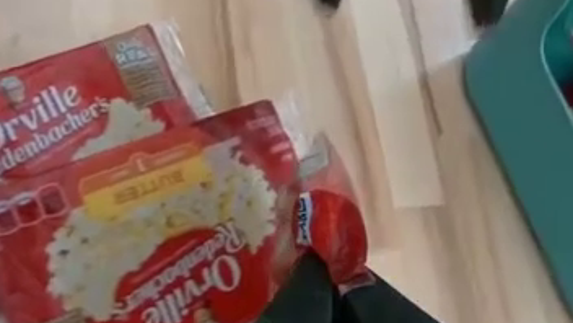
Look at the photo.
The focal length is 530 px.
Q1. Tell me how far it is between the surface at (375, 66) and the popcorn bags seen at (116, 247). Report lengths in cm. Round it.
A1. 22 cm

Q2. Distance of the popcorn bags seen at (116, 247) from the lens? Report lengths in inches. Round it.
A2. 10 in

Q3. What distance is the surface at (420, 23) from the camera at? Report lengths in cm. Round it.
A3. 40 cm

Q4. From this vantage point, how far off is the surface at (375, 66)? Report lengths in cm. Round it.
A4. 37 cm

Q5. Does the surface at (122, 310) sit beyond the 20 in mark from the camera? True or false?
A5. false

